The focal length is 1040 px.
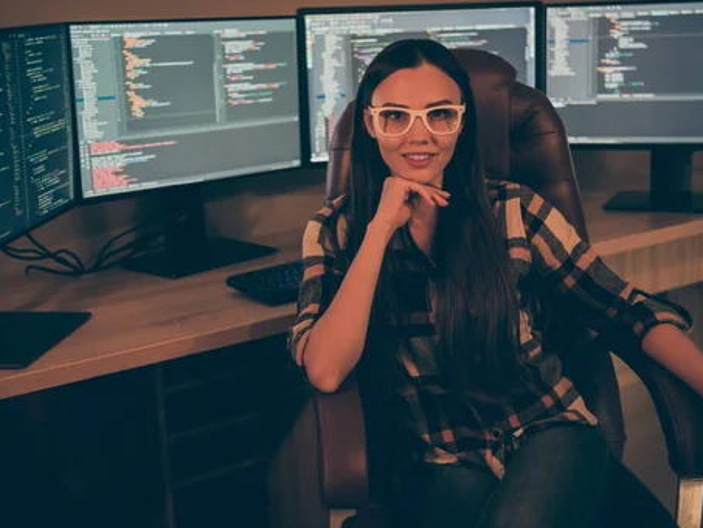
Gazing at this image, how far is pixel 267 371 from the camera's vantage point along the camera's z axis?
2234 millimetres

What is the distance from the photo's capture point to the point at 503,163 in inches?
70.8

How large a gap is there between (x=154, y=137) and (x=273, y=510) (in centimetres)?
86

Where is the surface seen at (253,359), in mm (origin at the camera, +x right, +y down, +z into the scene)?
(-208, 203, 2219)

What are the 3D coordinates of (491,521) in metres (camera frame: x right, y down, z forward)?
(0.18, 0.34, 1.37)

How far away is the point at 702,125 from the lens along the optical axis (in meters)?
2.41

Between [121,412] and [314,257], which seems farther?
[121,412]

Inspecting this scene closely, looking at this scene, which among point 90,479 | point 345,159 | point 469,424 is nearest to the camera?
point 469,424

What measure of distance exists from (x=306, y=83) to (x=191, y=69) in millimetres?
276

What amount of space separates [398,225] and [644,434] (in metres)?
1.67

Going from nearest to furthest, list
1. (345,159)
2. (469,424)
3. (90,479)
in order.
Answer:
1. (469,424)
2. (345,159)
3. (90,479)

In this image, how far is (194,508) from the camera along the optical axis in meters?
2.21

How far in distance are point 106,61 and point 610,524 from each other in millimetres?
1216

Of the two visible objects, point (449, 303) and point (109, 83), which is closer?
point (449, 303)

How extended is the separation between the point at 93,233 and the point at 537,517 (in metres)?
1.25

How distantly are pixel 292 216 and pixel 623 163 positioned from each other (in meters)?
1.06

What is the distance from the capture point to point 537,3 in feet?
7.71

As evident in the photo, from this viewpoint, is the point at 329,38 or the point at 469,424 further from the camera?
the point at 329,38

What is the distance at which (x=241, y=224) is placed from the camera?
8.05ft

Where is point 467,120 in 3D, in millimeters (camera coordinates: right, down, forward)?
(184, -227, 1630)

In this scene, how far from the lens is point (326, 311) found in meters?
1.54

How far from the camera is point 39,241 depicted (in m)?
2.17

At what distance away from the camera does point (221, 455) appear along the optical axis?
220 centimetres
